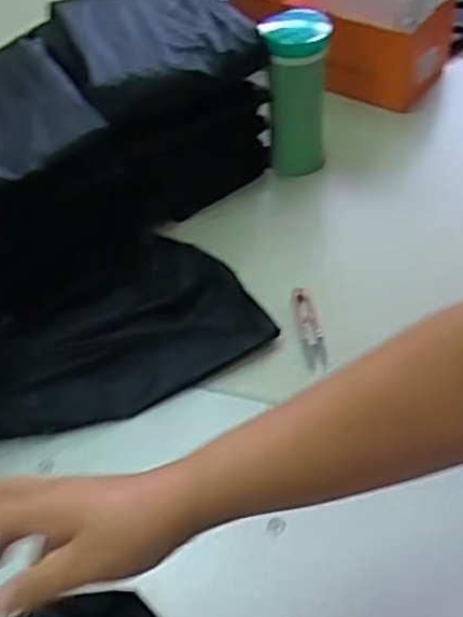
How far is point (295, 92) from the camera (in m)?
0.848
